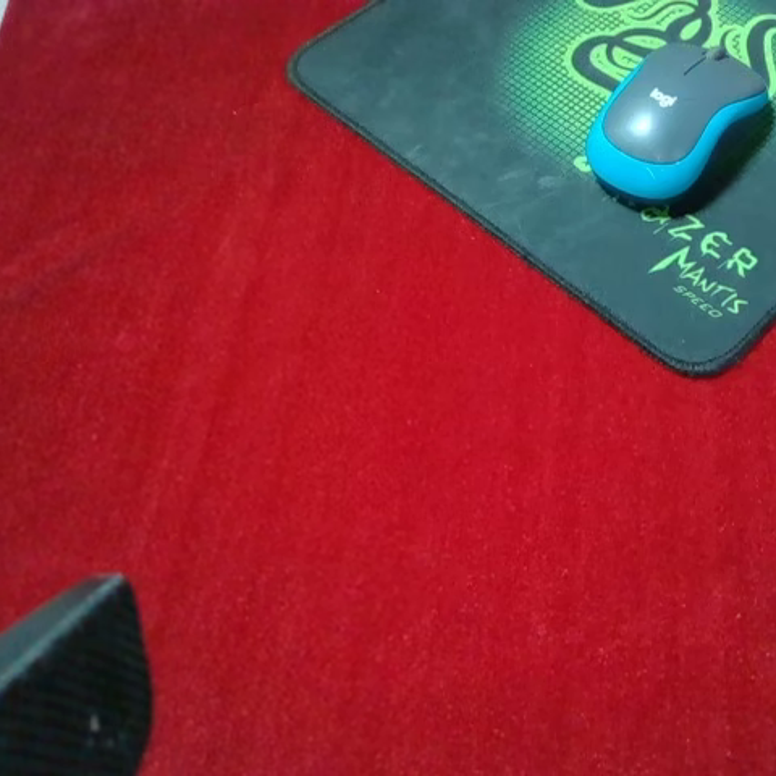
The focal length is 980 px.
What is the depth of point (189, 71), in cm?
50.5
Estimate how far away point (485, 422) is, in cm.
39.2
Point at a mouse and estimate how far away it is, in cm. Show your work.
Position in the image: (673, 112)
Edge pixels: (607, 187), (728, 57)
Apparent size = sqrt((728 - 607)^2 + (187 - 57)^2) = 178 px
Real size: about 8.2 cm
Distance from the camera = focal length * real size / apparent size = 980 * 8.2 / 178 = 45.1 cm
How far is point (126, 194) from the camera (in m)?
0.46
